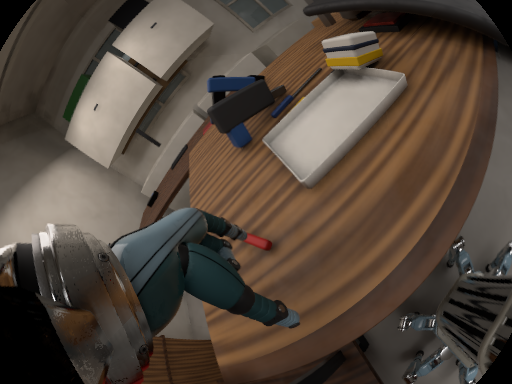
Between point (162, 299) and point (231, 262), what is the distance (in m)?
0.079

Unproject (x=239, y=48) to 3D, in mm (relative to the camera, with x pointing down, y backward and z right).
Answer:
(-2397, -2250, -276)

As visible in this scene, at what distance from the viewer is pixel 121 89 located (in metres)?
1.517

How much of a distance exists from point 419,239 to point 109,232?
258.8cm

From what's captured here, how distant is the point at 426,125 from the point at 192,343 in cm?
188.0

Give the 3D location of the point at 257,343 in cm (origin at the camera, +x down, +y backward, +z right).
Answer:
(22.7, -19.5, 0.2)

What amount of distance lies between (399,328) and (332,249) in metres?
0.691

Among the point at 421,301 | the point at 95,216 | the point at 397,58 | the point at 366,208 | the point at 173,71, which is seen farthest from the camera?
the point at 173,71

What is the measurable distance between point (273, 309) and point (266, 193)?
27.4cm

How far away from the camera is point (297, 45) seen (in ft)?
2.642

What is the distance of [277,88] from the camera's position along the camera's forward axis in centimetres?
50.2

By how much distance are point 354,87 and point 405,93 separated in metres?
0.126

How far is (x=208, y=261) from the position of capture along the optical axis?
0.241 feet

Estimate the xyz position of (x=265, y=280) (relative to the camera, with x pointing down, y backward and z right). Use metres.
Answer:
(0.138, -0.252, 0.015)

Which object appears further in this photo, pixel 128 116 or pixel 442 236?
pixel 128 116

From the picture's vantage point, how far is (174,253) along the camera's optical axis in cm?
6.5

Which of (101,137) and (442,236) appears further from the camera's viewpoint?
(101,137)

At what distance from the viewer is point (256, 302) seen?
83 mm

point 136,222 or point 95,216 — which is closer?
point 95,216

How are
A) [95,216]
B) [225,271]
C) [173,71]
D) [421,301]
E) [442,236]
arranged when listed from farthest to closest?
[173,71], [95,216], [421,301], [442,236], [225,271]

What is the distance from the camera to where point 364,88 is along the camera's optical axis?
281 mm

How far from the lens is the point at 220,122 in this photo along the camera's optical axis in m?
0.442

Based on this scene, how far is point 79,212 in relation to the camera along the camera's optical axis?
4.605 ft
